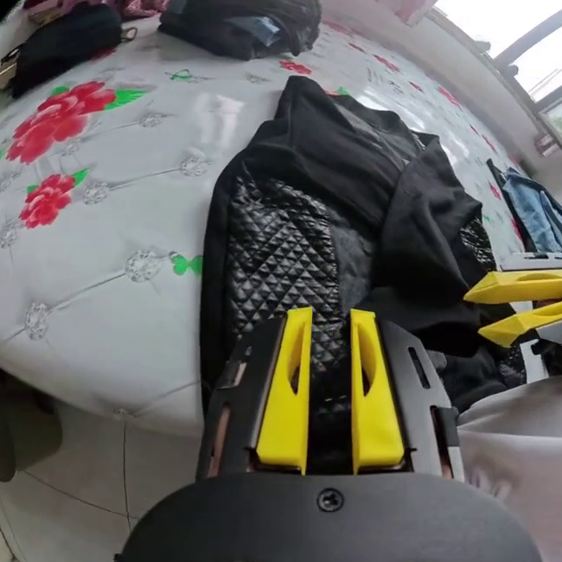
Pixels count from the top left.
Point x=199, y=259 sits 23.2 cm from the camera.
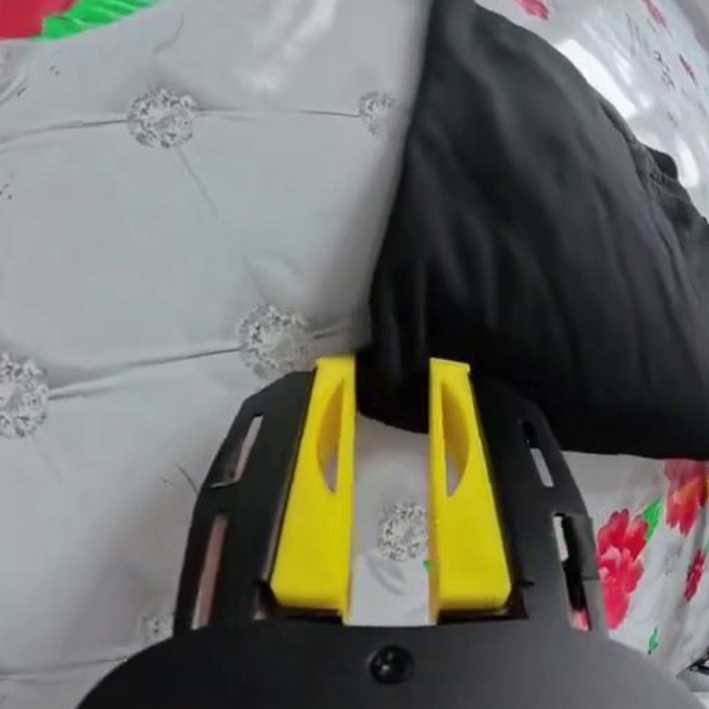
Point x=394, y=531 sits 18.9 cm from the camera.
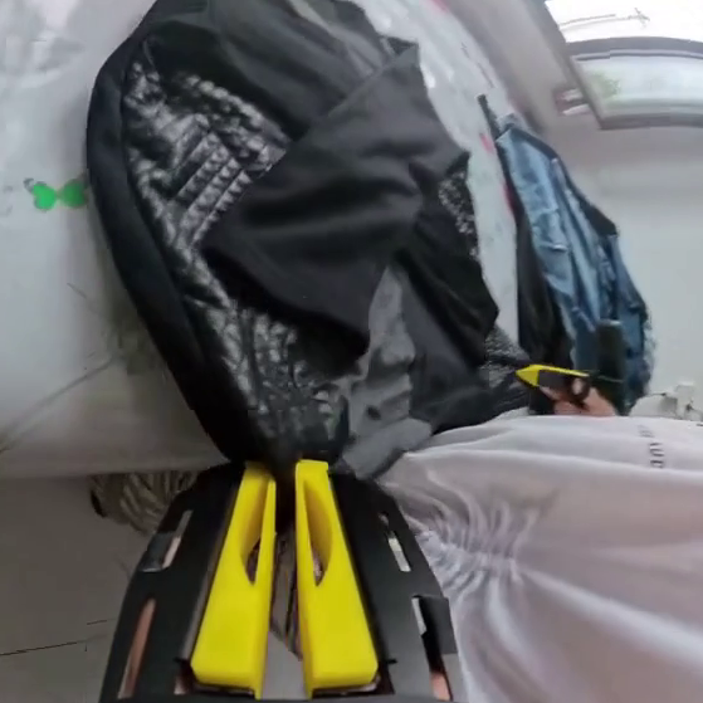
Point x=516, y=193 sits 90.0 cm from the camera.
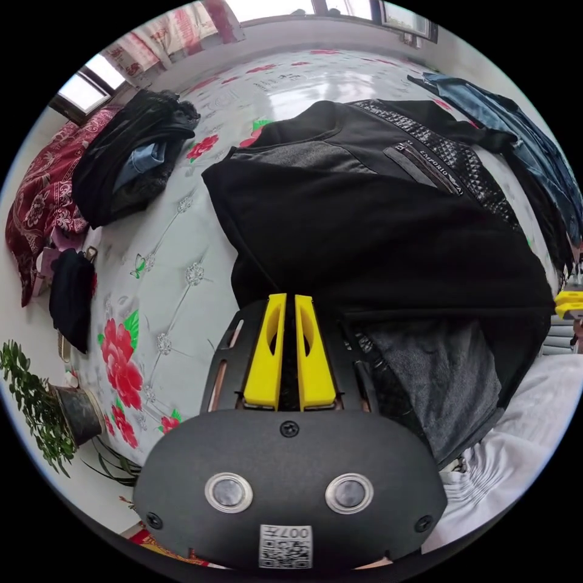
Point x=336, y=195 sits 16.5 cm from the camera.
